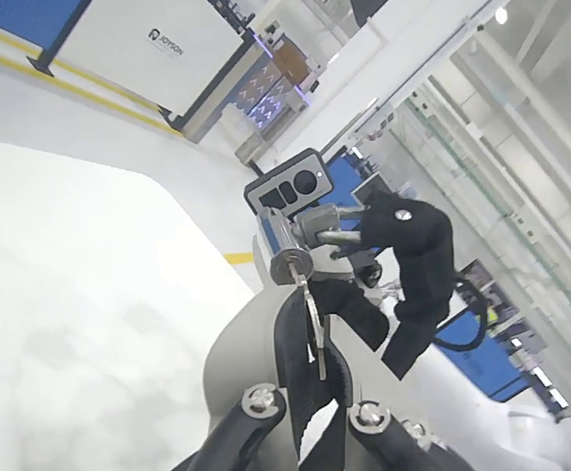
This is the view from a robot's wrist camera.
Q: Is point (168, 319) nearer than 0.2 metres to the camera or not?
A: no
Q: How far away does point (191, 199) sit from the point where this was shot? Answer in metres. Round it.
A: Point (191, 199) has a depth from the camera of 2.90 metres.
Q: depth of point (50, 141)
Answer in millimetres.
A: The estimated depth of point (50, 141) from the camera is 2092 millimetres.
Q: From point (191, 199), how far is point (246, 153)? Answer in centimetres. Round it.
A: The Euclidean distance from point (191, 199) to point (246, 153) measures 167 centimetres.
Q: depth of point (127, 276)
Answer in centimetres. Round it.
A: The distance between the lens and point (127, 276) is 48 centimetres.
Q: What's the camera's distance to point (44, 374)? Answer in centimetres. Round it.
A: Along the camera's viewing axis, point (44, 374) is 30 centimetres out.
